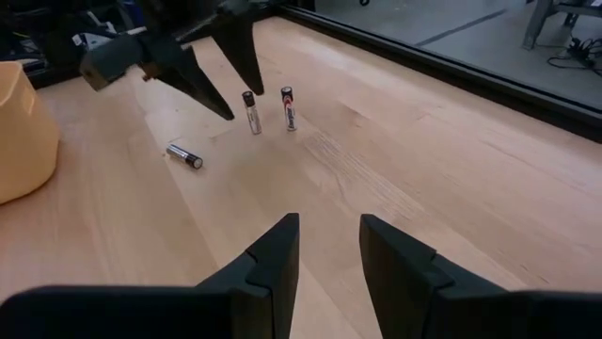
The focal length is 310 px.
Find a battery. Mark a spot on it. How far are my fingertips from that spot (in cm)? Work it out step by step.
Where the fingertips would meet: pixel (332, 221), depth ≈ 10.9 cm
Battery: pixel (247, 95), depth ≈ 27.8 cm
Ahead = object depth - fingertip depth = 27.8 - 10.9 = 16.9 cm
Right of the fingertips ≈ -6.1 cm
Down from the fingertips ≈ -8.6 cm
Distance = √(ahead² + right² + down²) = √(16.9² + (-6.1)² + (-8.6)²) = 19.9 cm
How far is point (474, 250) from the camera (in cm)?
18.7
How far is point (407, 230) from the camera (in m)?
0.20
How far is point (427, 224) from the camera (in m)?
0.20
